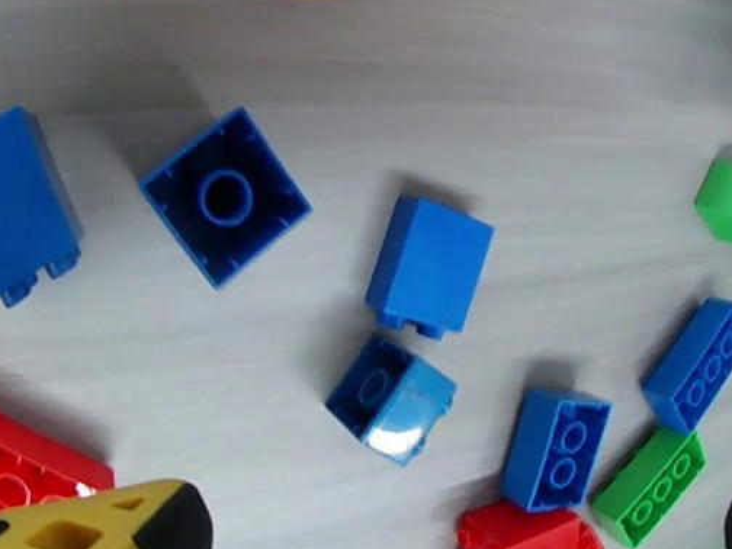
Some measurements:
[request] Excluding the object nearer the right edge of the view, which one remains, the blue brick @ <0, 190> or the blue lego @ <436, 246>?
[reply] the blue brick
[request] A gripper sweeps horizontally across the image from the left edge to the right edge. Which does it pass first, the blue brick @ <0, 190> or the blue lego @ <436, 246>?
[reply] the blue brick
